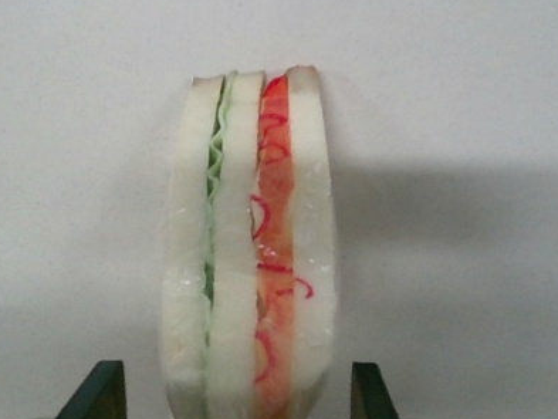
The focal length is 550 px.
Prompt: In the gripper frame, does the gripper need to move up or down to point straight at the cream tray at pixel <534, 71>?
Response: Go up.

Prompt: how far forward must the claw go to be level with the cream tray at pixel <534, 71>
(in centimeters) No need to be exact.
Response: That'd be 6 centimeters.

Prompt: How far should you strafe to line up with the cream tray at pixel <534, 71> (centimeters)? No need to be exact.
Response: 11 centimeters to the right.

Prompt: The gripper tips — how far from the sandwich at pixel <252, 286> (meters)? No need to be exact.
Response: The gap is 0.04 meters.

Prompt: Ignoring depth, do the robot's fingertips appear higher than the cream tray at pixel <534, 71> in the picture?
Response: No.

